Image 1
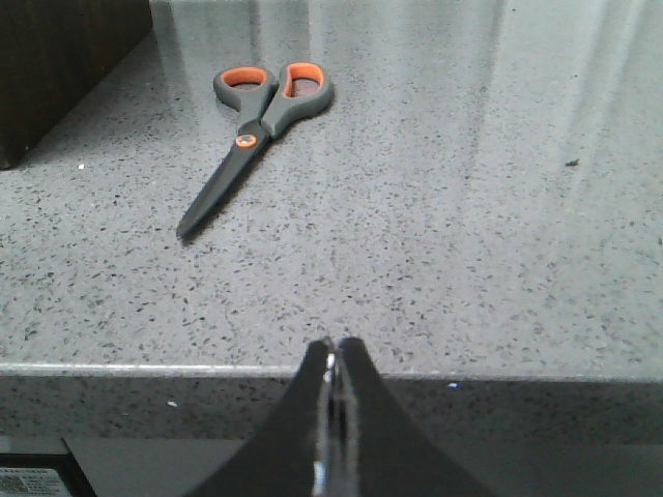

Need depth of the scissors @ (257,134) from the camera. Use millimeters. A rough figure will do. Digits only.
280
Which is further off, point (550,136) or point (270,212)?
point (550,136)
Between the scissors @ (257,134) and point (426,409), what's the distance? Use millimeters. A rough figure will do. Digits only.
176
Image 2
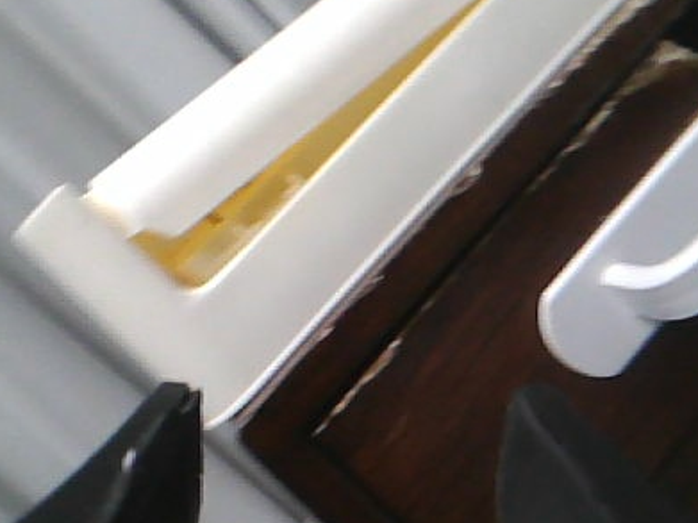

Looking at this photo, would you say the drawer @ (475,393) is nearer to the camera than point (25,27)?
Yep.
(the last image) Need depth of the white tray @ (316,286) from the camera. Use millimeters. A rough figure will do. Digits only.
223
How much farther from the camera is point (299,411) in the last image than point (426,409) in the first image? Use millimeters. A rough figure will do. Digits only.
48
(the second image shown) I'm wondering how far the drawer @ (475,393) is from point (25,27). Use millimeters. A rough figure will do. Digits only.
597
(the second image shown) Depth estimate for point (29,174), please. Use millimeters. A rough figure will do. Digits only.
687
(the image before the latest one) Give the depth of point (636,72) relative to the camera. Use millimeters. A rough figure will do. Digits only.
375
